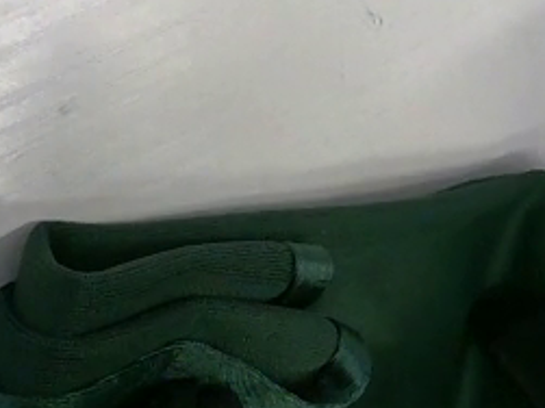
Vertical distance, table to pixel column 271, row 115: 0.0 cm
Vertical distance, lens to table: 10.6 cm
